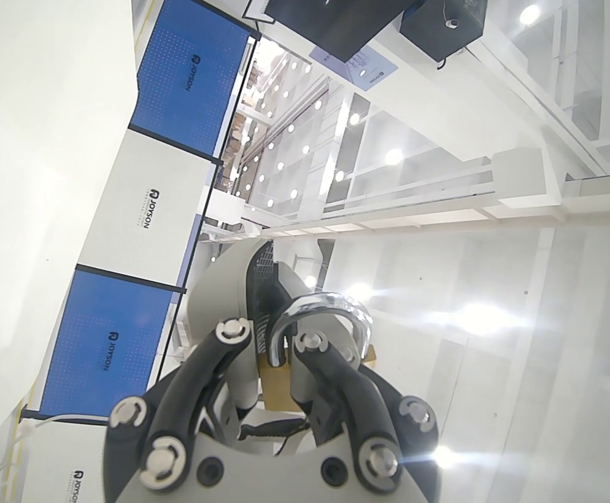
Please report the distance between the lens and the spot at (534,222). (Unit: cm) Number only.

520

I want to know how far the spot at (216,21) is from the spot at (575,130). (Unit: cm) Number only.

479

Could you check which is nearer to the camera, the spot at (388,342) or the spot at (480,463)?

spot at (480,463)

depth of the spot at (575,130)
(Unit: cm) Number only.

414

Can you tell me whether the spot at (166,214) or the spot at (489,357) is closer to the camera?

spot at (166,214)

